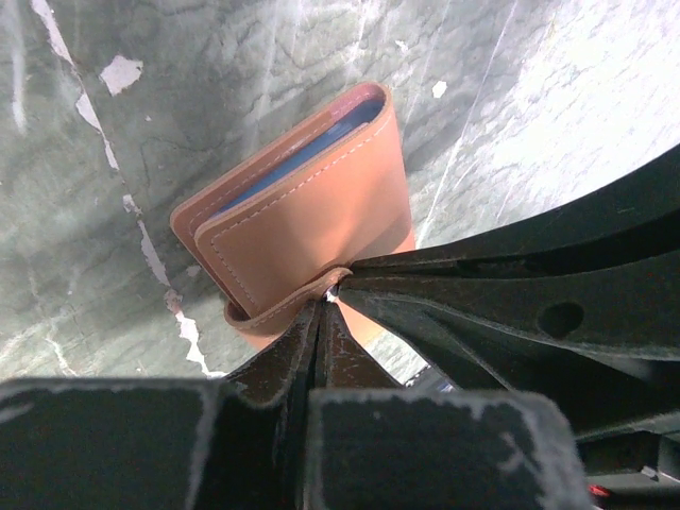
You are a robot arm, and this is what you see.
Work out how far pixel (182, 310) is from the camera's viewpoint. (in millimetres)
Approx. 136 millimetres
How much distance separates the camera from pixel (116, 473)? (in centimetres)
Approx. 3.0 centimetres
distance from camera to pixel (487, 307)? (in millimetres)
Approx. 101 millimetres
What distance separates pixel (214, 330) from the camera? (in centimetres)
Approx. 15.1 centimetres
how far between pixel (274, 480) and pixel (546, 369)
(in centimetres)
Approx. 8.6 centimetres
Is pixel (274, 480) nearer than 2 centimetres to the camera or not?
No
